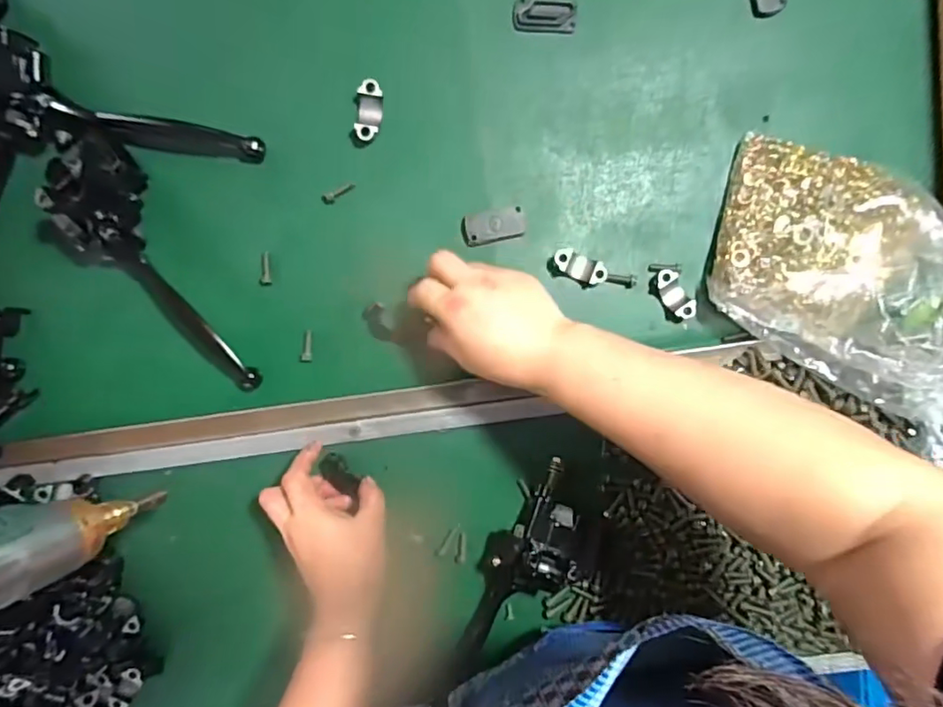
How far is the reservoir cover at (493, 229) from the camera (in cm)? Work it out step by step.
Opposite edges: (461, 233), (526, 218)
Actual size ≈ 5.3 cm
Size in the image = sqrt((526 - 461)^2 + (233 - 218)^2) = 67 px
Focal length ≈ 560 px
Distance from the camera = focal length * actual size / size in the image = 560 * 5.3 / 67 = 44.3 cm
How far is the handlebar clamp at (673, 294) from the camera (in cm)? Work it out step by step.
Opposite edges: (656, 268), (688, 321)
Actual size ≈ 5.0 cm
Size in the image = sqrt((688 - 656)^2 + (321 - 268)^2) = 62 px
Distance from the camera = focal length * actual size / size in the image = 560 * 5.0 / 62 = 45.2 cm
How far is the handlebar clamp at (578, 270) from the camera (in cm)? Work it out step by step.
Opposite edges: (551, 256), (607, 280)
Actual size ≈ 4.9 cm
Size in the image = sqrt((607 - 551)^2 + (280 - 256)^2) = 61 px
Distance from the camera = focal length * actual size / size in the image = 560 * 4.9 / 61 = 45.0 cm
